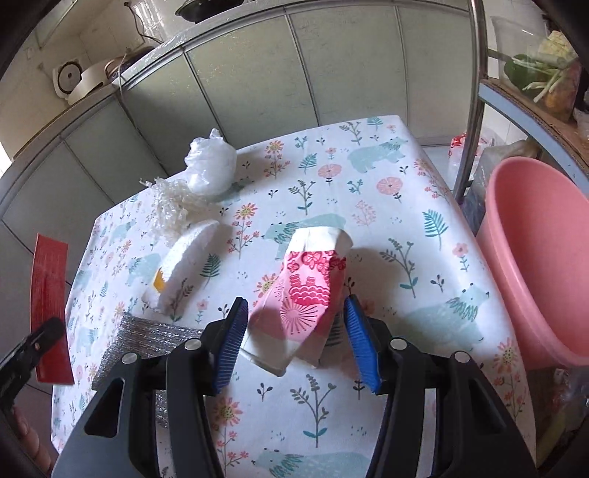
Input: i need the depth for the worktop at pixel (423, 191)
[inches] Use a full sentence.
Output: Seen from the camera, the worktop at pixel (423, 191) lies at a depth of 6.2 in.
Input: I'd like to know the distance between the crushed paper cup at pixel (305, 294) and the worktop at pixel (423, 191). [inches] Use a full sentence.
Output: The segment joining the crushed paper cup at pixel (305, 294) and the worktop at pixel (423, 191) has a length of 5.0 in.
Input: Measure the straight-line distance from pixel (472, 307) to pixel (168, 83). [inches] Use a full sentence.
Output: The Euclidean distance from pixel (472, 307) to pixel (168, 83) measures 41.3 in.
Input: I need to know which is nearer the camera, the crushed paper cup at pixel (305, 294) or pixel (388, 179). Use a full sentence.
Output: Between pixel (388, 179) and the crushed paper cup at pixel (305, 294), the nearer to the camera turns out to be the crushed paper cup at pixel (305, 294).
Input: Which one is more in the foreground, pixel (168, 83) or pixel (284, 248)? Use a full sentence.
Output: Comparing pixel (168, 83) with pixel (284, 248), the nearer to the camera is pixel (284, 248).
Input: In this image, is pixel (456, 96) over 60 in away from the camera?
Output: No
Input: How far is pixel (354, 307) from pixel (284, 248) in inches? Use a full sentence.
Output: The Euclidean distance from pixel (354, 307) to pixel (284, 248) measures 3.2 in.
